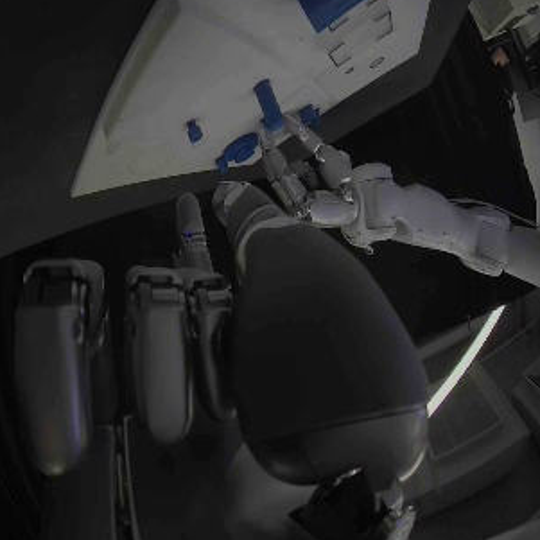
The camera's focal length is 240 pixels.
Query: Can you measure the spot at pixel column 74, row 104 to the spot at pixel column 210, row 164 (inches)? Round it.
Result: Around 11 inches, point to point.
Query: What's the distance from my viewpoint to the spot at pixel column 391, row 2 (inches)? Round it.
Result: 6 inches, roughly.
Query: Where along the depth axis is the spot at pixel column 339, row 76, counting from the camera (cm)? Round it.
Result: Around 28 centimeters.
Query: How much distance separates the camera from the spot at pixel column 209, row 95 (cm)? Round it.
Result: I'd estimate 17 centimeters.
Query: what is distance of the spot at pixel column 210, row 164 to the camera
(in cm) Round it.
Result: Roughly 38 centimeters.
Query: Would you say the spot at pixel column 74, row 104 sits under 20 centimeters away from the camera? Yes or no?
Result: yes
